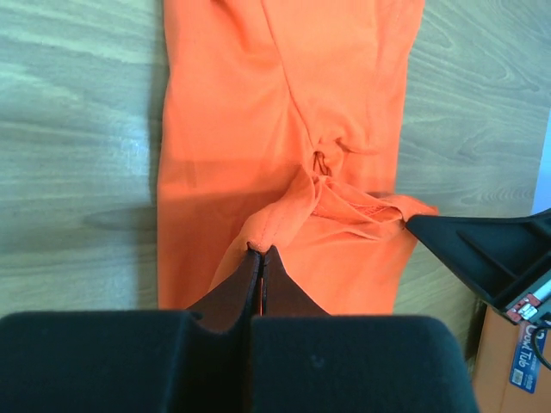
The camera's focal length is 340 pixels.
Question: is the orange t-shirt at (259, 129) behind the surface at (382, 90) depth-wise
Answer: Nope.

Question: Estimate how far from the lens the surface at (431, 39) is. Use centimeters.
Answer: 32.2 cm.

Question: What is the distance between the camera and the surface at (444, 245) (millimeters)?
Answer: 252 mm.

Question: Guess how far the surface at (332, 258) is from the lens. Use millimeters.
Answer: 256 mm.

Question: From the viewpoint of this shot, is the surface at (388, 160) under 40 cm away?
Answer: Yep.

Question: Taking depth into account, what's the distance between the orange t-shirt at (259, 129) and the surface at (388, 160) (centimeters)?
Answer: 13.6 cm.

